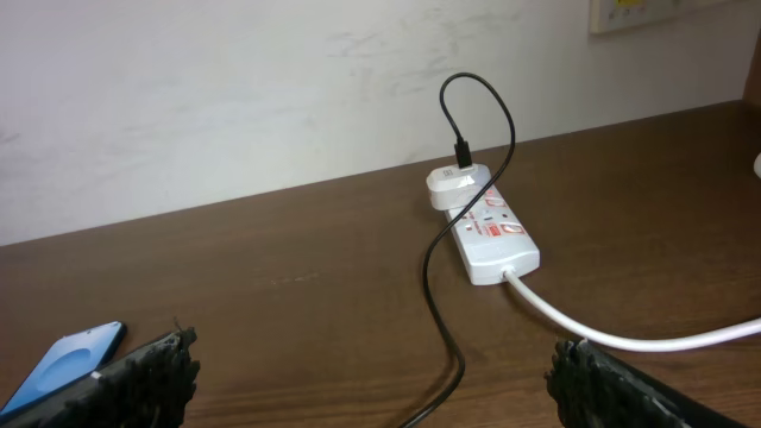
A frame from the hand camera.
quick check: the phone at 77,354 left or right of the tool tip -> Left.
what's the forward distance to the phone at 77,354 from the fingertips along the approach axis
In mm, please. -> 204 millimeters.
